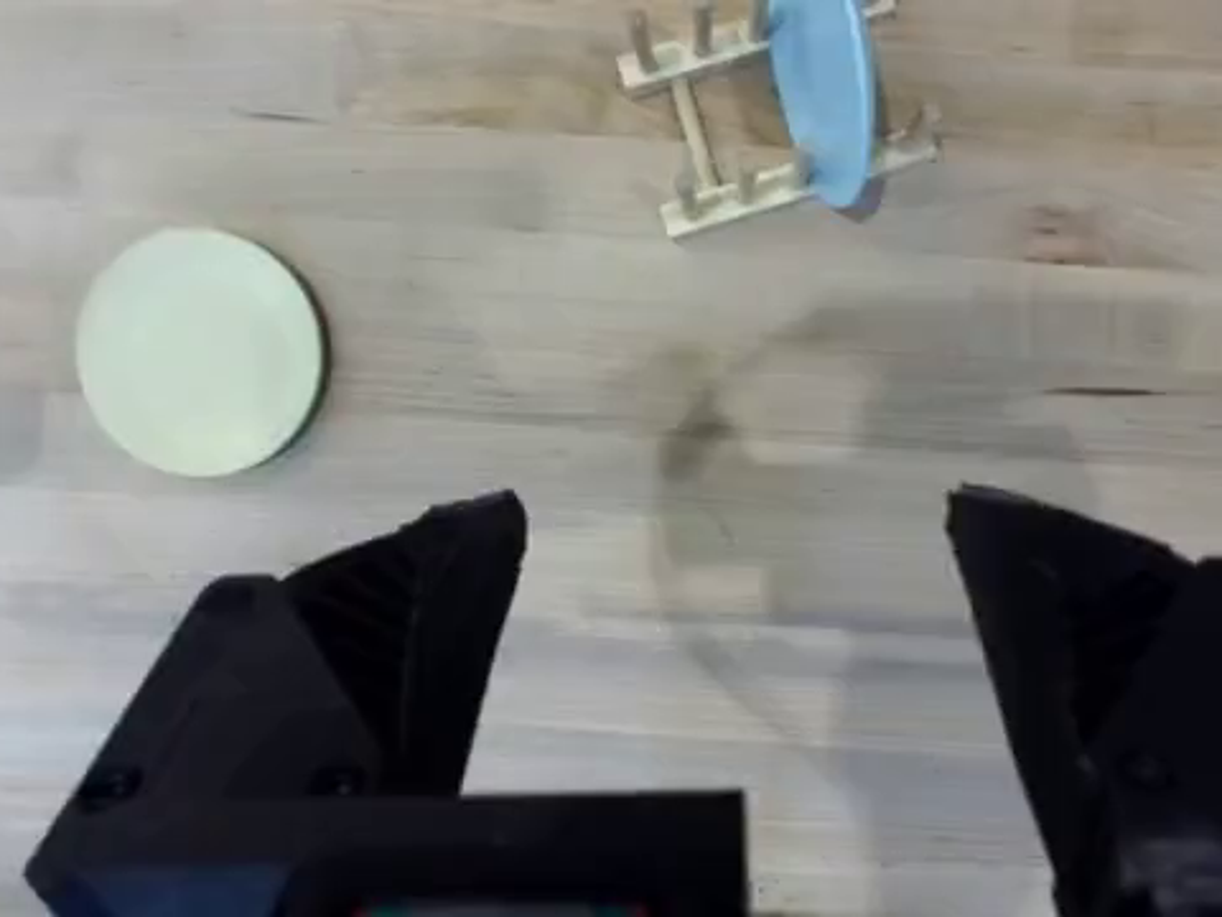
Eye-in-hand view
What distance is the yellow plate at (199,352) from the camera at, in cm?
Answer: 44.0 centimetres
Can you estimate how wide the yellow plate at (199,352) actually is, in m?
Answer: 0.122 metres
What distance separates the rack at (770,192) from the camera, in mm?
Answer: 417 millimetres
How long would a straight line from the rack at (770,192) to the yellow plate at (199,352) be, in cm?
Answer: 27.8 centimetres
